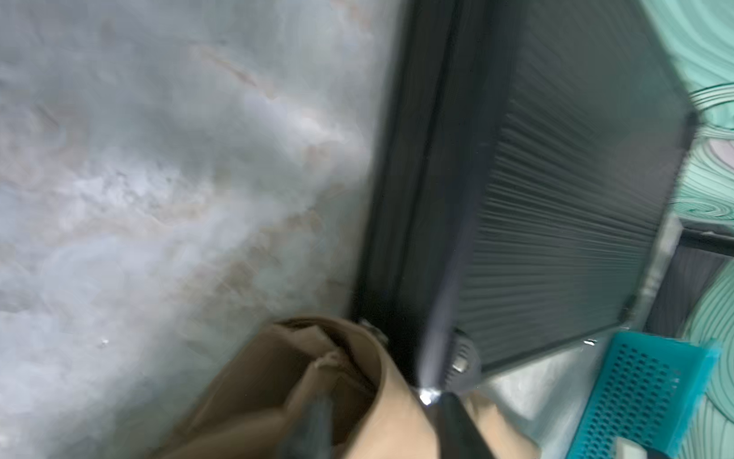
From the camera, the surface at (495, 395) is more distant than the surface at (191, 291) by 17.3 cm.
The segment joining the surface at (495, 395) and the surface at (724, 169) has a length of 38.1 cm.
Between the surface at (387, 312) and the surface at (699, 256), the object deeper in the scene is the surface at (699, 256).
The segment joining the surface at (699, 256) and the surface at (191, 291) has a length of 88.7 cm.
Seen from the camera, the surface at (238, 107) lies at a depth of 12.2 cm.
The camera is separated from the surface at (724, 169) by 34.1 cm.
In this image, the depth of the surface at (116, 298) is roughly 11.6 cm.
